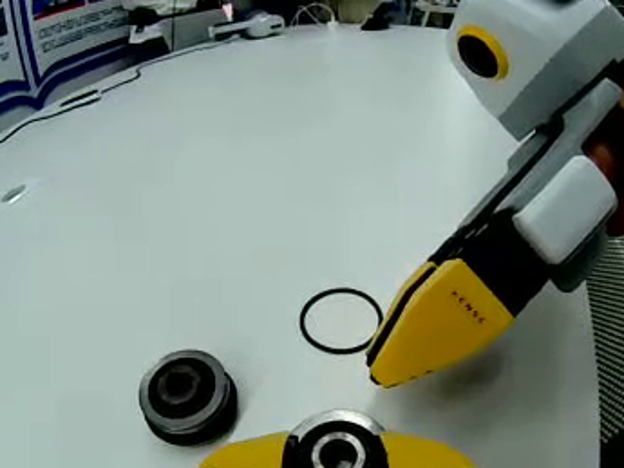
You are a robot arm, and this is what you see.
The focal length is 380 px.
Prompt: depth check: the point at <415, 199> vs the point at <413, 458>, which is farther
Response: The point at <415, 199>.

Prompt: Is the point at <529, 199> more in the foreground than the point at <28, 277>?
Response: Yes.

Prompt: Which of these is closer to the viewer: the point at <196, 358> or the point at <339, 174>?
Response: The point at <196, 358>.

Prompt: The point at <55, 6> is how far from the camera?
Response: Approx. 1594 millimetres.

Prompt: how far is it the point at <415, 199> to the point at <339, 174>
Response: Approx. 74 millimetres.

